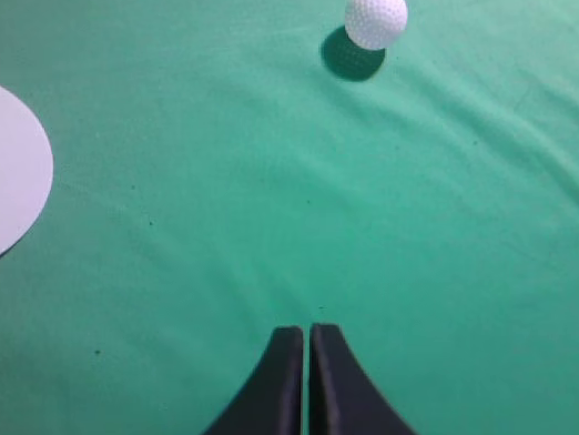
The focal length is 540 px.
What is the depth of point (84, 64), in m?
0.334
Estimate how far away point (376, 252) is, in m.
0.320
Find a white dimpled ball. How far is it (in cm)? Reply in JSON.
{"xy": [375, 14], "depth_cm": 33.2}
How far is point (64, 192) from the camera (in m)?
0.304
